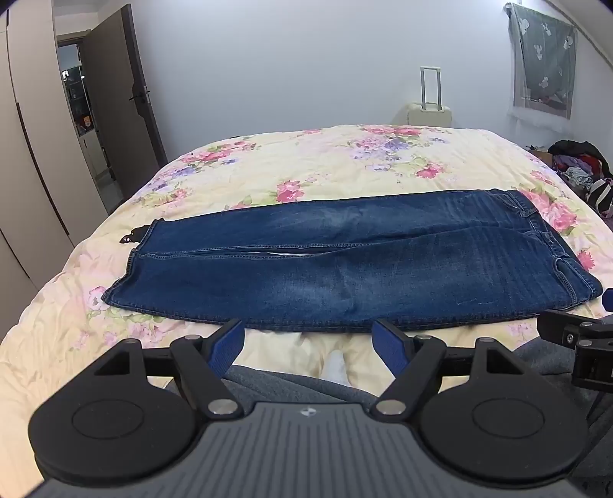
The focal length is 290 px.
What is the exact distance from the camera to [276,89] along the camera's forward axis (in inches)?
83.37

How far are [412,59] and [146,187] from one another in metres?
2.169

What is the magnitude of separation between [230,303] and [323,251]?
0.210m

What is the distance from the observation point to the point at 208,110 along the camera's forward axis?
2268mm

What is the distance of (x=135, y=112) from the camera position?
2057 millimetres

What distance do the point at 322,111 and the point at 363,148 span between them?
145.2 cm

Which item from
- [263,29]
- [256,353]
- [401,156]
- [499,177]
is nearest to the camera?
[256,353]

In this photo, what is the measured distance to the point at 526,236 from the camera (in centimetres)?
46.6

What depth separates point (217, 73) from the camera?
6.726 feet

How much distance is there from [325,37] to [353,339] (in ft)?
7.679

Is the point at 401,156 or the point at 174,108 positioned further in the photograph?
the point at 174,108

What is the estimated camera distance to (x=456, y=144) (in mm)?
977

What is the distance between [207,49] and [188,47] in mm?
203

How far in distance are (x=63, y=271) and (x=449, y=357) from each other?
100.6cm

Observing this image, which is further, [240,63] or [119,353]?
[240,63]

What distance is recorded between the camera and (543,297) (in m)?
0.359

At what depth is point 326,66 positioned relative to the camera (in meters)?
1.961

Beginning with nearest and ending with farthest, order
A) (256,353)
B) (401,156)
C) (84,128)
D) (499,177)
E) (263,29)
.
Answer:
(256,353) → (499,177) → (401,156) → (263,29) → (84,128)

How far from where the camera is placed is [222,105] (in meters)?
2.234

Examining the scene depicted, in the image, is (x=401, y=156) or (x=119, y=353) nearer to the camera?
(x=119, y=353)

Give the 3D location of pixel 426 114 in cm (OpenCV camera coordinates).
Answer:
(94.2, -112.0, 191.4)

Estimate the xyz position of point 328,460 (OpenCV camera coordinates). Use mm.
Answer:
(4, 40, 45)

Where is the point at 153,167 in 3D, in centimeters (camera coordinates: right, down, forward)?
(-150.7, -87.0, 241.0)
